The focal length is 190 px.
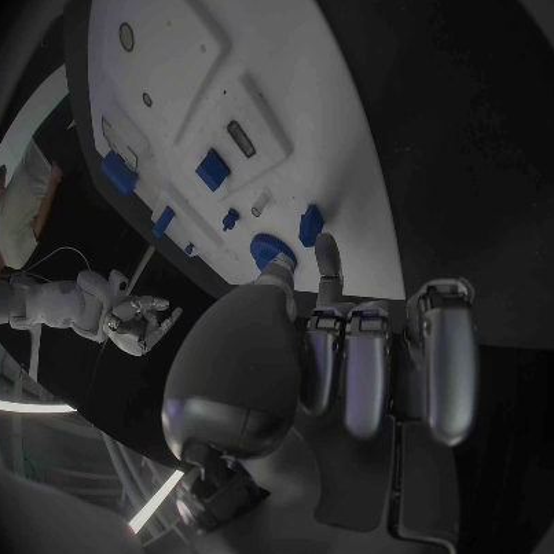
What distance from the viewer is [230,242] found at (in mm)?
269

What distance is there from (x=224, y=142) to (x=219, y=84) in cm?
3.5

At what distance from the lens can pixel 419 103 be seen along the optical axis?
0.060 metres

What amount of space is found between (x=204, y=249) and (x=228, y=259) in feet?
0.146

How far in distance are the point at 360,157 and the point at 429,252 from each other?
0.285 feet

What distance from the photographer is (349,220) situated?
137mm

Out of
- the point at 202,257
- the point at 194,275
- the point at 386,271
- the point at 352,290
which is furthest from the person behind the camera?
the point at 194,275

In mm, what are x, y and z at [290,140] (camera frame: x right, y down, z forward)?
(8, -72, 111)

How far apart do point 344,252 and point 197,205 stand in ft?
0.618

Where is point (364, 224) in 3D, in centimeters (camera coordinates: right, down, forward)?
(6.7, -3.3, 13.2)

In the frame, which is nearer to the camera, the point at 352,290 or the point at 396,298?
the point at 396,298

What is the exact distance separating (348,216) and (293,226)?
57mm

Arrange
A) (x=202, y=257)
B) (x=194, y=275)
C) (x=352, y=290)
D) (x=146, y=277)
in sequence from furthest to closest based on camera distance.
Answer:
(x=146, y=277)
(x=194, y=275)
(x=202, y=257)
(x=352, y=290)

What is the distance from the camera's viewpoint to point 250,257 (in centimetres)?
27.4

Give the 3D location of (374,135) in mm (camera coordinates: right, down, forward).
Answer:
(55, -67, 87)

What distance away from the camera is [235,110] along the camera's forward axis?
0.101 meters

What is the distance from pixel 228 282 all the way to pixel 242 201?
0.854 ft

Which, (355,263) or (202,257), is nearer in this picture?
(355,263)

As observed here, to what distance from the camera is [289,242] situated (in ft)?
0.656

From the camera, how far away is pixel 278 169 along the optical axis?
0.135 m

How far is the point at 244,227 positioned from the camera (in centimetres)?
22.2

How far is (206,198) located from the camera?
0.683 feet
